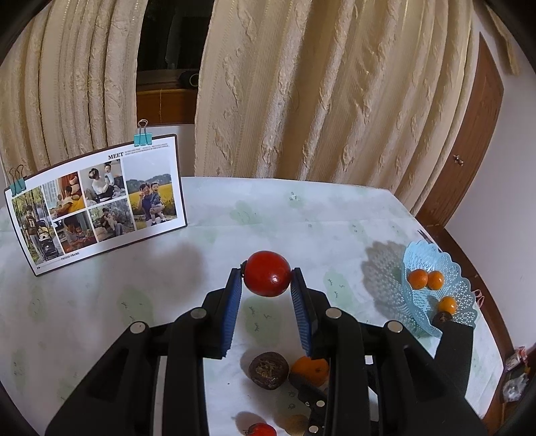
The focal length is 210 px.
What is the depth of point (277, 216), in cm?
37.3
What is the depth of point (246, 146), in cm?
56.7
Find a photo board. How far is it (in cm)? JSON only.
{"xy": [97, 204], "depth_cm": 20.8}
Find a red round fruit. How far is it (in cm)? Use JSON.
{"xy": [267, 273], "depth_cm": 11.2}
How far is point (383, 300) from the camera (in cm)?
26.8
